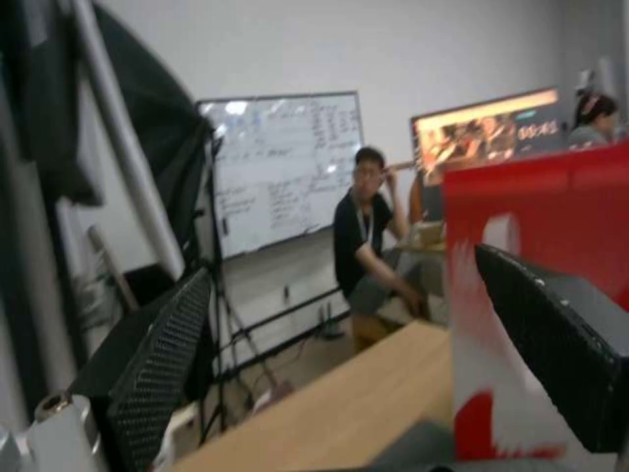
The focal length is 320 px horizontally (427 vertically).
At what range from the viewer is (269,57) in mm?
2591

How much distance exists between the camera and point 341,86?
2.898 meters

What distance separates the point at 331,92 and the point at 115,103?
2.168 m

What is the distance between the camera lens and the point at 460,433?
403mm

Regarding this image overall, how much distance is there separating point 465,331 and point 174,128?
1.040 m

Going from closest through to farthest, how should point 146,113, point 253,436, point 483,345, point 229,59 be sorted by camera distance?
point 483,345 < point 253,436 < point 146,113 < point 229,59

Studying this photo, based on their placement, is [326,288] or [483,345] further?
[326,288]

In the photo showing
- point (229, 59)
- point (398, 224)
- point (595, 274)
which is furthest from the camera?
point (229, 59)

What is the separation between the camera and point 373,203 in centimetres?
199.4

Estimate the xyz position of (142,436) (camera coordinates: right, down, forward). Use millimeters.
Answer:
(-42, 36, 77)

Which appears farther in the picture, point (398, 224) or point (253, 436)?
point (398, 224)

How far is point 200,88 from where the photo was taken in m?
2.368

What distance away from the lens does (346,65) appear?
291.5 centimetres

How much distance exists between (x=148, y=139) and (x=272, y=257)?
1.863 meters

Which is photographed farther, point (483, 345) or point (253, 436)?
point (253, 436)

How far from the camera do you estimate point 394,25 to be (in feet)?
10.271

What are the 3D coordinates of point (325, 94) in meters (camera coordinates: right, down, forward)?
(0.116, -0.963, 2.811)

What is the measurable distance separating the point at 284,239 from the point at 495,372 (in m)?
2.371

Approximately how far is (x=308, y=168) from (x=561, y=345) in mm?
2707

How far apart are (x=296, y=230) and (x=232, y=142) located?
75.1 centimetres

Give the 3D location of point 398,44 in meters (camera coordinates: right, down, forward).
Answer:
(0.860, -1.459, 3.164)

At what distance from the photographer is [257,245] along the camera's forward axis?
255.8 cm

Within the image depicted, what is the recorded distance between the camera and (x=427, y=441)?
0.439 meters
